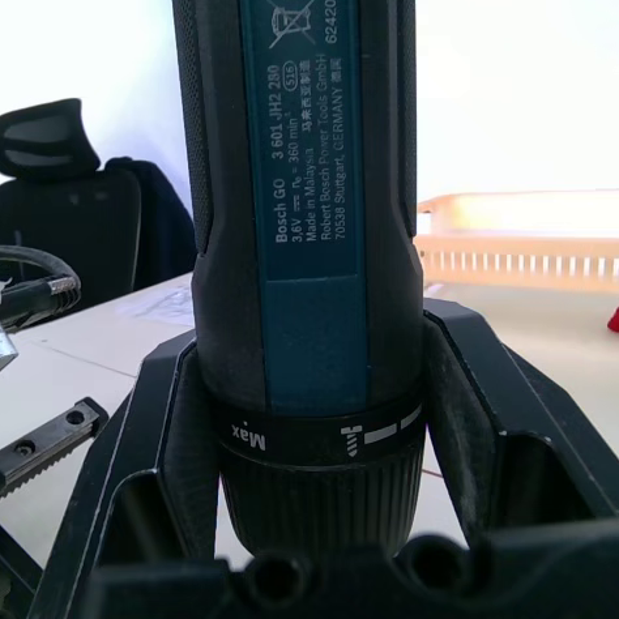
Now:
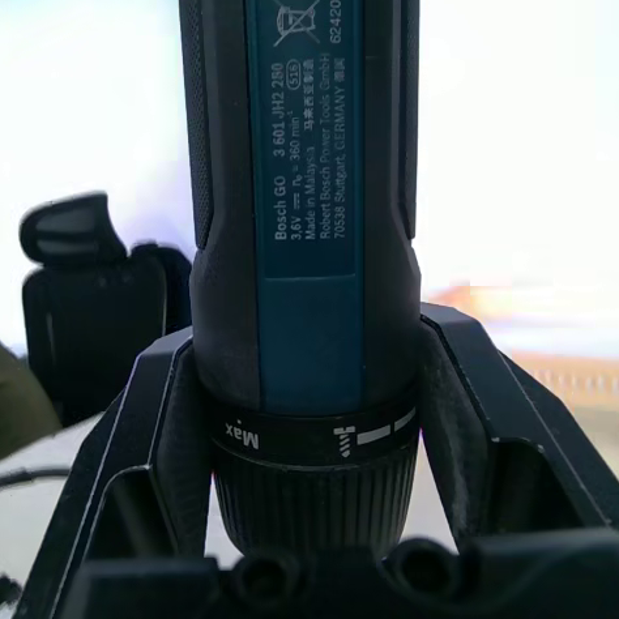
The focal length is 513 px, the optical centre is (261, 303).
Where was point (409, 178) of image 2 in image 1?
on the gripper
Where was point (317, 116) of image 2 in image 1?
moved
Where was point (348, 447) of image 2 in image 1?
on the gripper
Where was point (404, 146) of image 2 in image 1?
on the gripper
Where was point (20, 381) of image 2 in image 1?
out of view
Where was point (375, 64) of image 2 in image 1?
on the gripper
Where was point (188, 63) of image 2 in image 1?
on the gripper
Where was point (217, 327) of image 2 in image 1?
on the gripper
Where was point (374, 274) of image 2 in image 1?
on the gripper
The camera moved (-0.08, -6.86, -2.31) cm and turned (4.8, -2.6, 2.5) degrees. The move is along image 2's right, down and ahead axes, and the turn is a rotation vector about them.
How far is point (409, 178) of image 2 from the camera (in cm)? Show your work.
Same point in image 1: it moves with the camera, so can't triangulate
Depth ≈ 7.0 cm
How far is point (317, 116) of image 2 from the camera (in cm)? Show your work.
Same point in image 1: it moved, so can't triangulate
Depth ≈ 6.4 cm
